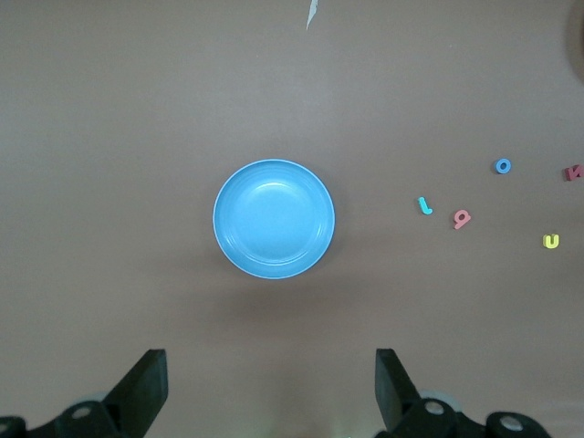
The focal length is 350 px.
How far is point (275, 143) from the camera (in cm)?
57.8
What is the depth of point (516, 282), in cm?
63.1
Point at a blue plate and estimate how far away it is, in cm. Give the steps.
Position in the image: (273, 219)
Endpoints: (213, 219), (335, 219)
Size in pixels = 335 − 213 = 122 px
Physical size ≈ 19.8 cm
Depth = focal length × physical size ÷ size in pixels = 350 × 19.8 ÷ 122 = 56.8 cm
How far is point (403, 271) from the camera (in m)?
0.621
